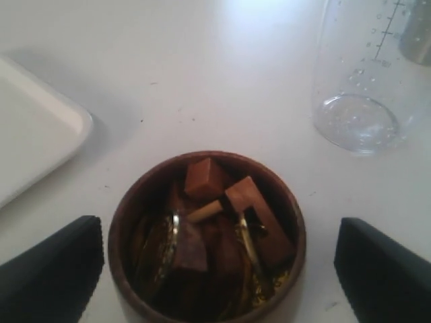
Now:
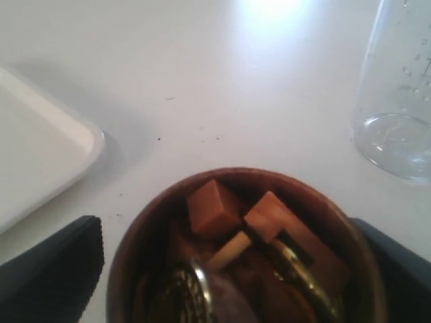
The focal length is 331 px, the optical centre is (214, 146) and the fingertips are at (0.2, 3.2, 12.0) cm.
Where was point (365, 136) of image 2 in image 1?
[321, 117]
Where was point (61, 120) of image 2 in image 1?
[54, 105]
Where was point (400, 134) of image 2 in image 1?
[352, 112]
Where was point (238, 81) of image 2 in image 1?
[217, 68]
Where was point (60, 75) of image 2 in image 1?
[52, 62]
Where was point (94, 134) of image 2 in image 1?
[83, 117]
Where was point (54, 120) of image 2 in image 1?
[48, 105]
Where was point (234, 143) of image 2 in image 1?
[208, 124]
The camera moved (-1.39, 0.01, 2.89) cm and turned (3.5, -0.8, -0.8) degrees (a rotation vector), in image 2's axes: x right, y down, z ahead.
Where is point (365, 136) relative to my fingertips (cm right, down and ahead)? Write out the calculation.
In image 1: (321, 117)
Lens distortion: small
Corrected for the turn = (321, 117) rotated by (-3.5, 0.8, 0.8) degrees = (326, 139)
Disparity in x = 326 − 365 = -39 px
Pixels from centre = 326 − 214 = 112 px
Depth = (focal length × move right − pixels from centre × move ahead) / disparity = (331 × (-1.39) − 112 × 2.89) / (-39) = (-460.09 − 323.68) / (-39) = -783.77 / (-39) = 20.1 cm
Right of the camera = (x − centre x) × depth / focal length = (365 − 214) × 20.1 / 331 = 9.2 cm
Down from the camera = (y − centre y) × depth / focal length = (136 − 146) × 20.1 / 331 = -0.6 cm
From the fingertips = (right, down, depth) − fingertips = (9.2, -0.6, 20.1) − (0.2, 3.2, 12.0) = (9.0, -3.8, 8.1) cm
Would closing now pinch that exact spot? no
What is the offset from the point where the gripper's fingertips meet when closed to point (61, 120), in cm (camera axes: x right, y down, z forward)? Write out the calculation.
In image 1: (54, 105)
Lens distortion: small
Corrected for the turn = (54, 105) rotated by (-3.5, 0.8, 0.8) degrees = (61, 123)
Disparity in y = 123 − 120 = 3 px, too small to triangulate
Depth by eye ≈ 21.3 cm
Right of the camera = (x − centre x) × depth / focal length = (61 − 214) × 21.3 / 331 = -9.8 cm
Down from the camera = (y − centre y) × depth / focal length = (120 − 146) × 21.3 / 331 = -1.7 cm
From the fingertips = (right, down, depth) − fingertips = (-9.8, -1.7, 21.3) − (0.2, 3.2, 12.0) = (-10.0, -4.9, 9.3) cm
Would closing now pinch that exact spot? no
